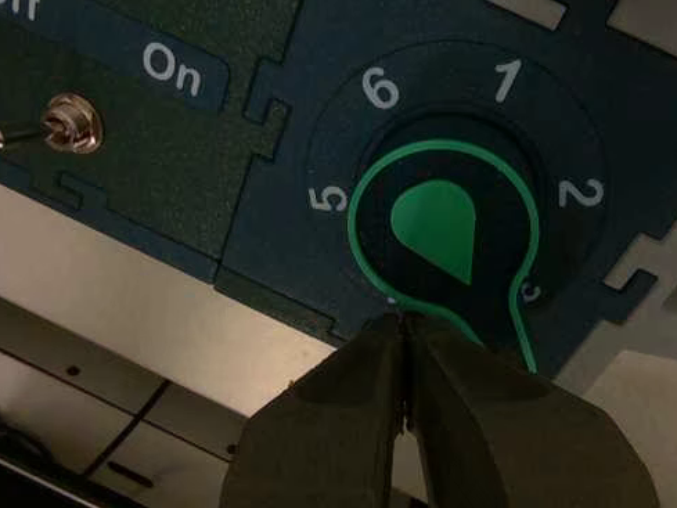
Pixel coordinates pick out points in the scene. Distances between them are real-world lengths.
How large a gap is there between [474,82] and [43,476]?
1.286 feet

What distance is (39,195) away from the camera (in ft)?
0.59

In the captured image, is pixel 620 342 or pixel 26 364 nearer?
pixel 620 342

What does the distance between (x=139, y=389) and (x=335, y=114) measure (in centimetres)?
42.7

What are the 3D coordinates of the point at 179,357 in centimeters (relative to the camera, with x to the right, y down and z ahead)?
(-8.5, 5.6, 32.4)

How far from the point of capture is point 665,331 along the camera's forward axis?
0.14 metres

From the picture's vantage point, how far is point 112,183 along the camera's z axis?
16.9cm

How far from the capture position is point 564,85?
4.86 inches

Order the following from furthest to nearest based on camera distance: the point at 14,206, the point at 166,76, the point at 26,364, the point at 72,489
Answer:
the point at 26,364 → the point at 72,489 → the point at 14,206 → the point at 166,76

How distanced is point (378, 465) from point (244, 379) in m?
0.25

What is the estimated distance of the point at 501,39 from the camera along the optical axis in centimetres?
12.3

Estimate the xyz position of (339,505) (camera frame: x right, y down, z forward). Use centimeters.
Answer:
(0.0, 3.0, 7.1)

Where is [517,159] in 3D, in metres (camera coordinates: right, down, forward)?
(0.038, -0.020, 0.123)

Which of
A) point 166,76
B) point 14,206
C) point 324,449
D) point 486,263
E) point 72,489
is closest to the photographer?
point 324,449

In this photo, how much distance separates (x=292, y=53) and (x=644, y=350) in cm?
11.6

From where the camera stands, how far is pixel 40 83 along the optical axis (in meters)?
0.16

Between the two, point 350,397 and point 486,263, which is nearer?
point 350,397

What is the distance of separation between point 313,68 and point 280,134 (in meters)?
0.02

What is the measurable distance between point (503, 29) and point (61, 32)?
0.11 metres

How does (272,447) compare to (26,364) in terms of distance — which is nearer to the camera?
(272,447)

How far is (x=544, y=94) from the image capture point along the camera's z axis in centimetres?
12.5

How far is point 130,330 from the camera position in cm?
32.4

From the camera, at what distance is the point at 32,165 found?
0.569 feet
